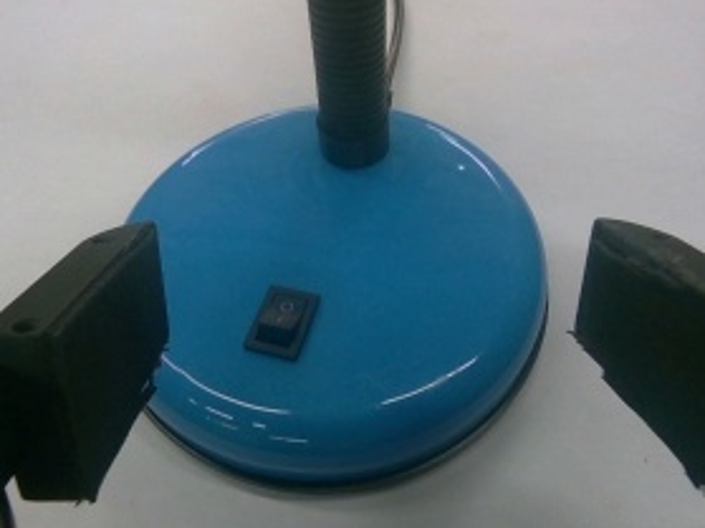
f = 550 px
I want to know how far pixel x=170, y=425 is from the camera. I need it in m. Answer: 0.146 m
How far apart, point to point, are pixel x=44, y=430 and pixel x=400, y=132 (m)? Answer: 0.156 m
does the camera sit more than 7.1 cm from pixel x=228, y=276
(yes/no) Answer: yes
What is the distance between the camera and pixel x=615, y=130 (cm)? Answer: 22.8 cm
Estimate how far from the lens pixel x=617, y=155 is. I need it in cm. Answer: 22.0 cm
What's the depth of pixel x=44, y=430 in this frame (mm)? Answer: 68 mm
